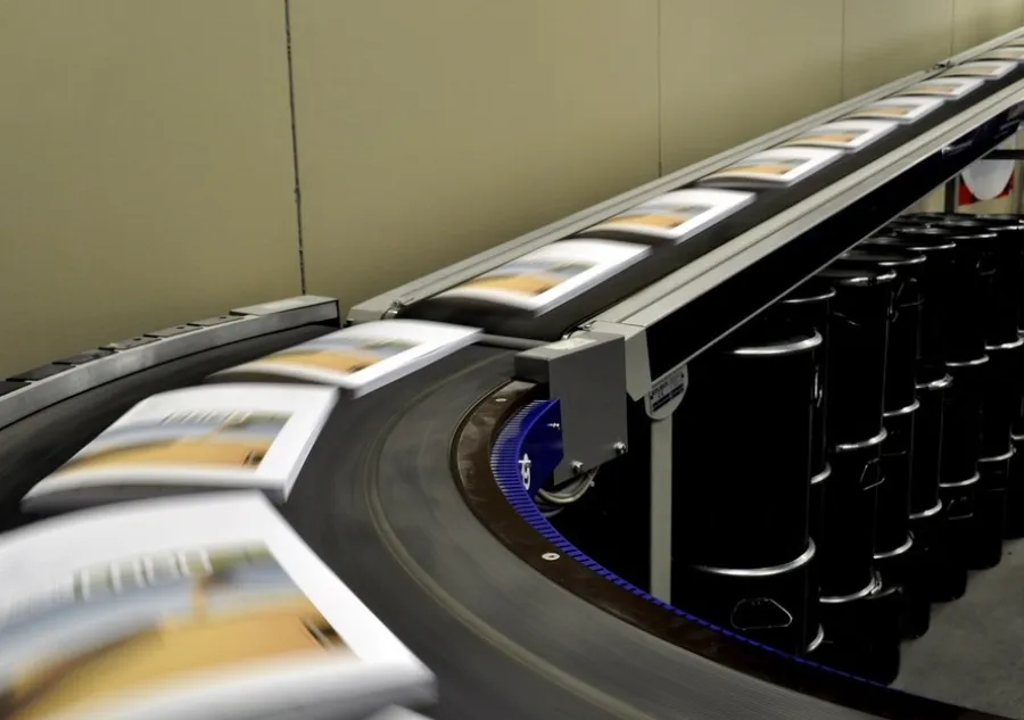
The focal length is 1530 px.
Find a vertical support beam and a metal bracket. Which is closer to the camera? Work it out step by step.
Vertical support beam: pixel (662, 510), depth ≈ 204.1 cm
Metal bracket: pixel (583, 396), depth ≈ 175.2 cm
Compare the depths: 175.2 < 204.1
Closer: metal bracket
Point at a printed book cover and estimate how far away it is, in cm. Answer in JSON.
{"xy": [192, 447], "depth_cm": 150.4}
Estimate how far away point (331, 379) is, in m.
1.680
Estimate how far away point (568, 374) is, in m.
1.729
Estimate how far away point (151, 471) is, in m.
1.452
